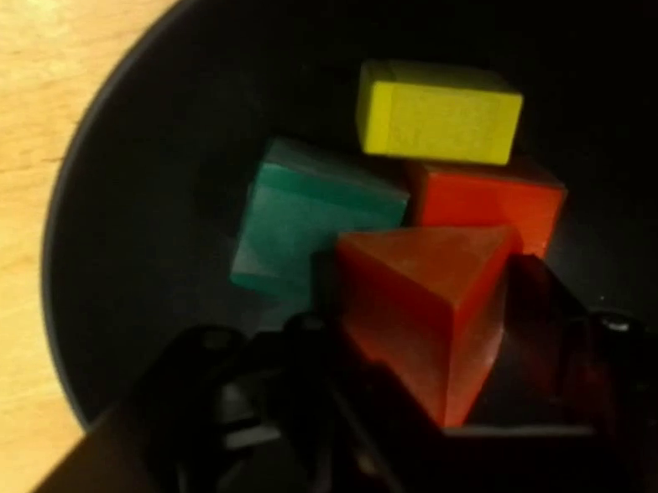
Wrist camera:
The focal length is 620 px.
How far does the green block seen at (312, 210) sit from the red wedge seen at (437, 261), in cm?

~4 cm

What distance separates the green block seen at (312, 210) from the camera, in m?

Roughly 0.16 m from the viewpoint.

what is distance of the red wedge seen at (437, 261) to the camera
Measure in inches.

I'd estimate 6 in.

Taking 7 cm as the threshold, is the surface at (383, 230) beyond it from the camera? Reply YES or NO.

YES

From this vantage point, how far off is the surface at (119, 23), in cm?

Approximately 17 cm.

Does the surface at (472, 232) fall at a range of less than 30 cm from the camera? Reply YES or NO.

YES

